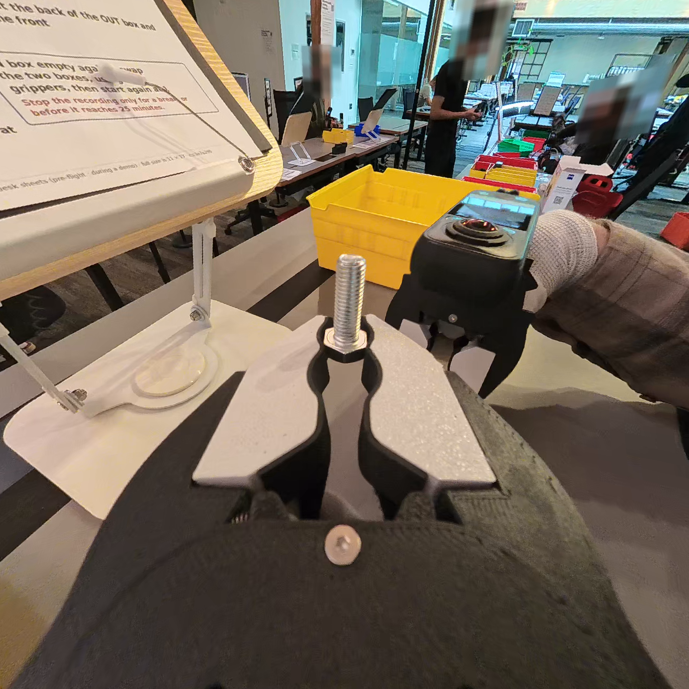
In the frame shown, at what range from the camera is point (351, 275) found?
8.9 centimetres

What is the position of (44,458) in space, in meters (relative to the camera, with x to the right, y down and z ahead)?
(-0.235, 0.090, 0.227)

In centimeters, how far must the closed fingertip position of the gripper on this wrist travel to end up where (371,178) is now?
47.3

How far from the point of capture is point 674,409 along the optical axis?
0.942 ft

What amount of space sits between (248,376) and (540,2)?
816.5 centimetres

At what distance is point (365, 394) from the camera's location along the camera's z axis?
286mm

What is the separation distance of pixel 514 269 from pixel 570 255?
0.452 feet

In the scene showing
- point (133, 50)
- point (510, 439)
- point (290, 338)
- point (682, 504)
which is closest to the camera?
point (510, 439)

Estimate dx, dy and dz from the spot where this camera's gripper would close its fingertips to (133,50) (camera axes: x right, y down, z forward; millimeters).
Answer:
(-145, -192, 56)

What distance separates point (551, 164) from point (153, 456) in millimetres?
3212

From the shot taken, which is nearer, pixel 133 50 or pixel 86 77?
pixel 86 77

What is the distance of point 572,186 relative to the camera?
5.079 feet

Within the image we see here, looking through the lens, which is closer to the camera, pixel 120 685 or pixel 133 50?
pixel 120 685

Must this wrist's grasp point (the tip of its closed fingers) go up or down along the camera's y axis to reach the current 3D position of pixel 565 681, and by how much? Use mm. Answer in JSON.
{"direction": "down", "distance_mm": 53}

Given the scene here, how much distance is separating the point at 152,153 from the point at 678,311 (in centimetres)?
37.5

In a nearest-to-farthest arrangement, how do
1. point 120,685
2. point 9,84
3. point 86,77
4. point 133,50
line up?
point 120,685 < point 9,84 < point 86,77 < point 133,50

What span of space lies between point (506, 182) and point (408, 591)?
2.23 m

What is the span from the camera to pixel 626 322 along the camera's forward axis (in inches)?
8.72

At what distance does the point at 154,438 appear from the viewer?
0.24 metres

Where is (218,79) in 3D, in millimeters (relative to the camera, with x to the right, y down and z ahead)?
(-106, -222, 242)

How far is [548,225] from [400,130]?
439.3cm

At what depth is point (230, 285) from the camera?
41.2 cm

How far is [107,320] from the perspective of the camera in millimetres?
351

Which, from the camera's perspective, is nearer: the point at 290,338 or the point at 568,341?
the point at 290,338

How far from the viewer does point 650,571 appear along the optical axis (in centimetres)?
19.2

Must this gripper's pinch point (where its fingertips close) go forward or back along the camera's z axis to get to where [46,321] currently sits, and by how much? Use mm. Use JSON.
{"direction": "forward", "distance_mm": 1032}

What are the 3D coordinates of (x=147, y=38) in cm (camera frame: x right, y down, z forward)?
(-14.1, -21.9, 20.7)
